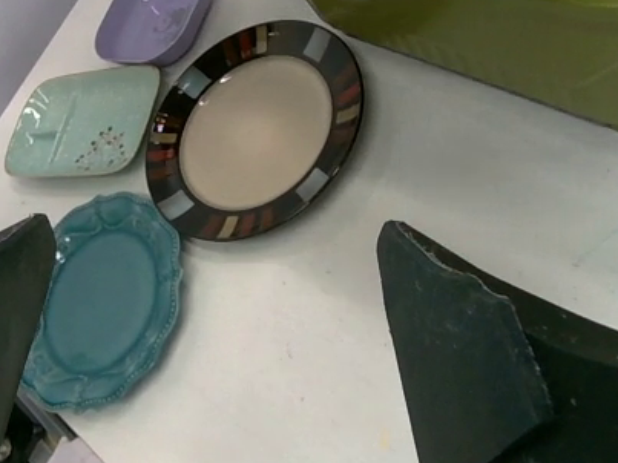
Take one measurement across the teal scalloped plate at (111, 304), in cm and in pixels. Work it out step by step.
Real size: about 19.2 cm
Edge pixels: (86, 408), (134, 194)
Apparent size = sqrt((134 - 86)^2 + (408 - 194)^2) = 219 px
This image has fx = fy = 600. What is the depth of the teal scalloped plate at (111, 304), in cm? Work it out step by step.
Depth = focal length * real size / apparent size = 600 * 19.2 / 219 = 52.6 cm
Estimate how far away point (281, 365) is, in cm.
44.7
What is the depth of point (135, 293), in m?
0.543
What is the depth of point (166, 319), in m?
0.495
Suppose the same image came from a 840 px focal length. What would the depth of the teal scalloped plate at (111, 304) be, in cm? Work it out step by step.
Depth = focal length * real size / apparent size = 840 * 19.2 / 219 = 73.6 cm
